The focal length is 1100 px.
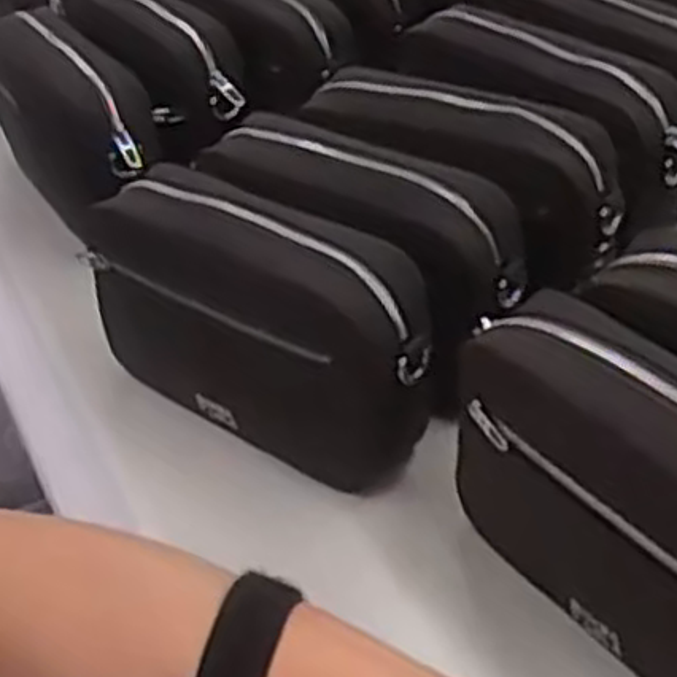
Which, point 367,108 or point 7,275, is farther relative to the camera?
point 7,275

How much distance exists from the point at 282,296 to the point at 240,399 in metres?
0.072

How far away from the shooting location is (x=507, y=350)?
0.463m

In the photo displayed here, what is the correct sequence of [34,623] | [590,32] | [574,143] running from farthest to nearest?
[590,32] > [574,143] > [34,623]

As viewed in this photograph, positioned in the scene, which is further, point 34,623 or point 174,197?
point 174,197

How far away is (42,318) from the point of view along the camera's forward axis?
0.678 m

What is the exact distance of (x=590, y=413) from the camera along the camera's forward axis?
0.432 m

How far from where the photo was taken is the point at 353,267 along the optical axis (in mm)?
520

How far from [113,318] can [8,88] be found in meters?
0.241

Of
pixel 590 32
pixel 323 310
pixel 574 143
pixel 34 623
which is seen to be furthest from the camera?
pixel 590 32

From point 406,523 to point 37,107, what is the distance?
37.9cm

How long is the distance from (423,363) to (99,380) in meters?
0.215

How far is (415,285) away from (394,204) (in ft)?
0.171

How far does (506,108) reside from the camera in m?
0.584

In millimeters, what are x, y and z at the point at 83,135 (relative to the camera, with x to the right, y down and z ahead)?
(-165, -131, 694)

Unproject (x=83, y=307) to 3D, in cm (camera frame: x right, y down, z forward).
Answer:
(-16.2, -2.0, 68.8)

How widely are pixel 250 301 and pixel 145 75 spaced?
0.861ft

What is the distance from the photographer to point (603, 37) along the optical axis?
0.663 metres

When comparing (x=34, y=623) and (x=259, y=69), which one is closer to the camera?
(x=34, y=623)

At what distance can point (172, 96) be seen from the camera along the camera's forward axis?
0.712 m

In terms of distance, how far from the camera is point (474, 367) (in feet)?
1.546

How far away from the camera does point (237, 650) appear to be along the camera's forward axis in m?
0.350

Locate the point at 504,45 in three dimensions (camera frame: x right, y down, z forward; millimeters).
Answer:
(100, -178, 660)
